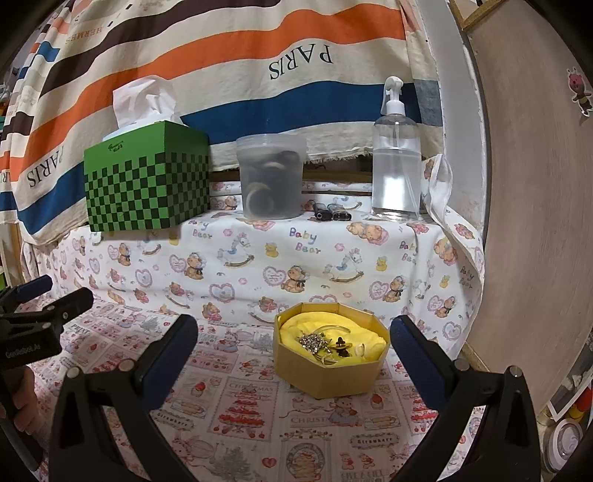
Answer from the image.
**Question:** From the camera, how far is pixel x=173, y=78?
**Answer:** 25.9 cm or so.

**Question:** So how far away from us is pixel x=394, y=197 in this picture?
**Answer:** Roughly 28.2 cm.

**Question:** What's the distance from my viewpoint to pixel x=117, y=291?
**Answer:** 29.8 cm from the camera.

